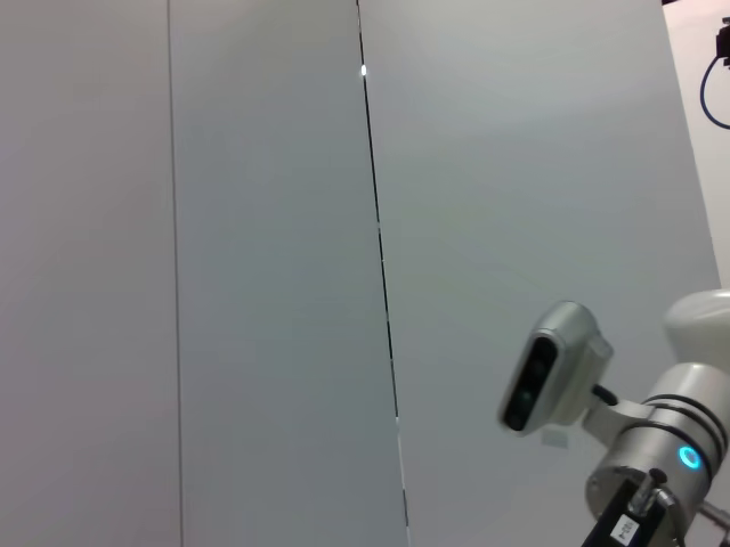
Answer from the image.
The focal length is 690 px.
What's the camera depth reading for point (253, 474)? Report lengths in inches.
26.5in
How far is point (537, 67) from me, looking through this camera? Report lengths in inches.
35.8in
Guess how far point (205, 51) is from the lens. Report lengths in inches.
28.2in
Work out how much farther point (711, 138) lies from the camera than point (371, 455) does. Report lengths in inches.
47.9in
